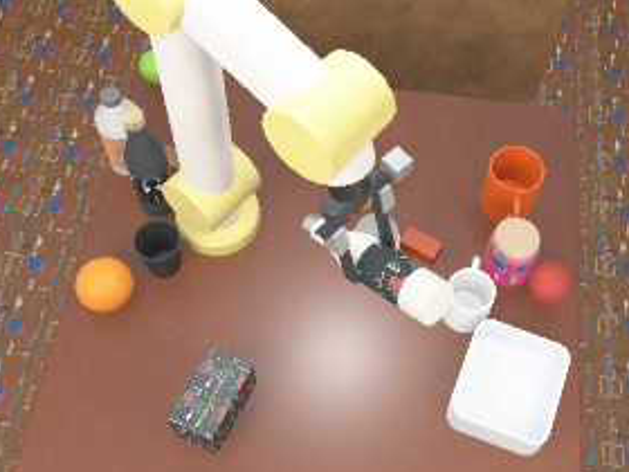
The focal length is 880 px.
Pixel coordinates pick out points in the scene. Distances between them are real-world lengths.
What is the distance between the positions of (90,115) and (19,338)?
2.223 ft

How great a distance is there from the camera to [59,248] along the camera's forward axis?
2.368 m

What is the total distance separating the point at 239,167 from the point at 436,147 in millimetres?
377

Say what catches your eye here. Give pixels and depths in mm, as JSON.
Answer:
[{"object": "bin", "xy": [508, 387], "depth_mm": 1295}, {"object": "cup", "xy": [158, 246], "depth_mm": 1401}, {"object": "bottle", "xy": [394, 275], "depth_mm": 1094}, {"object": "mug", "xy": [470, 297], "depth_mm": 1366}]

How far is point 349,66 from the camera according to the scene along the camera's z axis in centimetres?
93.1

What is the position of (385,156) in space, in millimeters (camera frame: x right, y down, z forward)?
(118, -133, 1456)

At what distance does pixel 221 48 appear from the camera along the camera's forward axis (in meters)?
0.934

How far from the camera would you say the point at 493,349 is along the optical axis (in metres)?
1.324

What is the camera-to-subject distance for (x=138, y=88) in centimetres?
157.4

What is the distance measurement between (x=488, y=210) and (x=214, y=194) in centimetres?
44.9

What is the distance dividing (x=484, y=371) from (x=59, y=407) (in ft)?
2.009

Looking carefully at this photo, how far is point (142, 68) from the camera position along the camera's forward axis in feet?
5.061

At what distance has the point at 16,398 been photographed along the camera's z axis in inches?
85.64

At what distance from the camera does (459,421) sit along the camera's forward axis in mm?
1235

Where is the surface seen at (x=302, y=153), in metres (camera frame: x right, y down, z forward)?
(-0.012, -0.088, 0.942)
